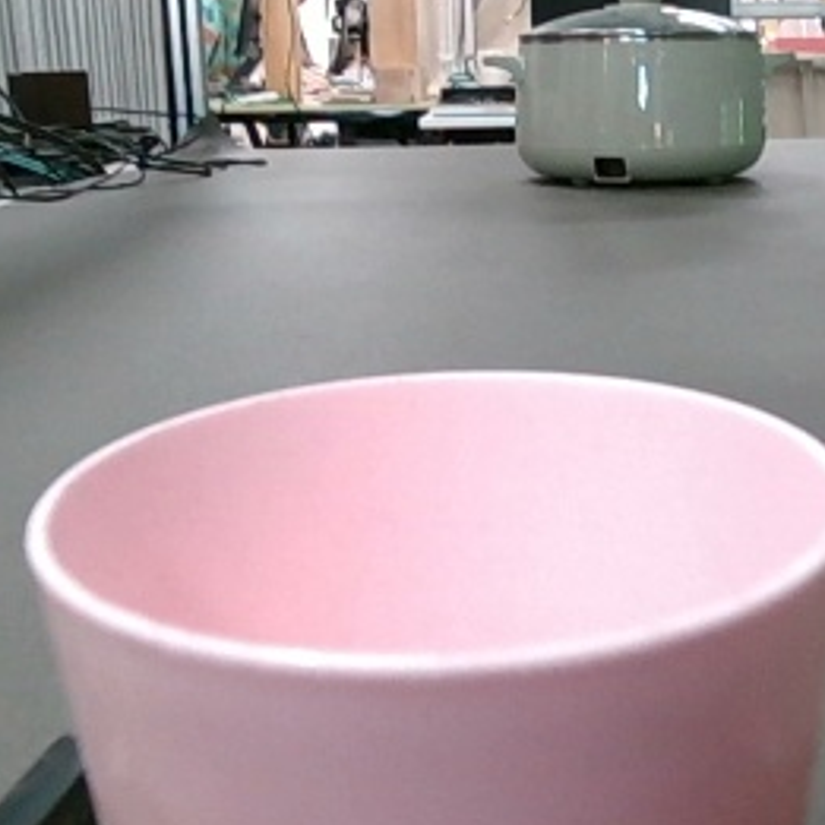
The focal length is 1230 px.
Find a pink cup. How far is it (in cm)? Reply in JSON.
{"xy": [444, 662], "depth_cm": 7.9}
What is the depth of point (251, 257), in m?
0.768
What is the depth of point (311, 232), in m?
0.878
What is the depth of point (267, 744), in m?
0.082
